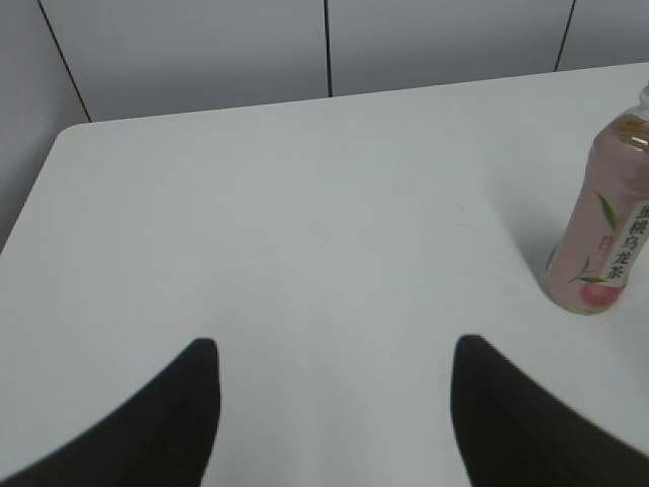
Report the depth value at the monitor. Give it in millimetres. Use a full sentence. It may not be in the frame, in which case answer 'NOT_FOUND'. NOT_FOUND
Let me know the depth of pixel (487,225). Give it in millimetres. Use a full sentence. Pixel (487,225) appears at a camera distance of 530 millimetres.
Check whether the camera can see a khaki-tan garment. No.
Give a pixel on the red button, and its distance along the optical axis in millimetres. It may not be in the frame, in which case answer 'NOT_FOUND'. NOT_FOUND
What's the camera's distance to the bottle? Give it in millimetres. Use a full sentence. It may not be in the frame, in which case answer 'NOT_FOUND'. The camera is separated from the bottle by 384 millimetres.
